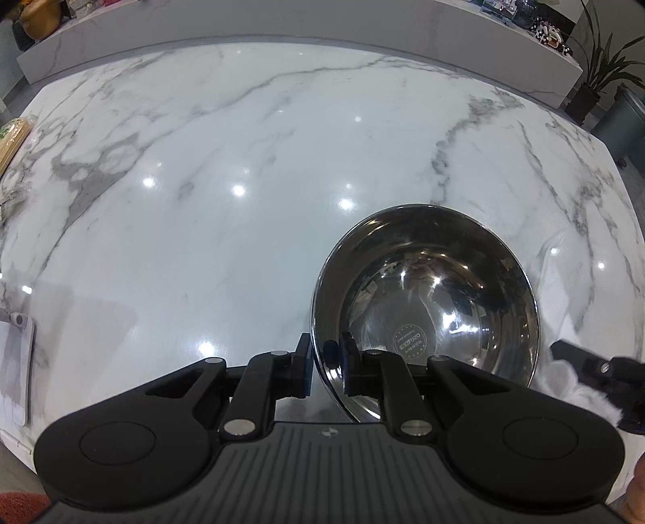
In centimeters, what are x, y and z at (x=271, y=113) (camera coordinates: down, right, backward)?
(-15.5, -5.7, -26.7)

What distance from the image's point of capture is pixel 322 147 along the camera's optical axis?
0.253m

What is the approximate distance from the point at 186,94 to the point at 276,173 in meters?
0.177

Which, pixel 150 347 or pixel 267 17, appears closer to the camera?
pixel 150 347

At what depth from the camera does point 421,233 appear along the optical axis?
0.175 meters

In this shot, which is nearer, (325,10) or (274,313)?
(274,313)

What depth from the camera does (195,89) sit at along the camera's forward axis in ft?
0.922

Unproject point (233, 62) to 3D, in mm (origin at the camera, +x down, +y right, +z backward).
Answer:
(-264, -121, -304)

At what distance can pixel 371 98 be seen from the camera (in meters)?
0.287

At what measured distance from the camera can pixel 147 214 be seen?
0.217 meters

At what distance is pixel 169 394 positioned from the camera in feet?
0.245

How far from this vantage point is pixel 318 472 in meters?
0.048

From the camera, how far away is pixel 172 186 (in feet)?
0.750

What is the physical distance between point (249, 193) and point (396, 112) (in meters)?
0.179

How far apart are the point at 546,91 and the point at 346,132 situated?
1439mm

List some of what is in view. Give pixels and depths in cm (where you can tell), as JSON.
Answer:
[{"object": "shiny steel bowl", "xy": [427, 306], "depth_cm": 18.4}, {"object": "raised ledge", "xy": [281, 20], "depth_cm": 92.7}, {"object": "white phone-like slab", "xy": [14, 367]}, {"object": "white marble counter", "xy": [241, 161], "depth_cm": 24.2}, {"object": "potted plant", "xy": [600, 72]}]

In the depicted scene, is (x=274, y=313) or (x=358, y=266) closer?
(x=358, y=266)

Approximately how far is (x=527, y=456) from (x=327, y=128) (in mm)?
282
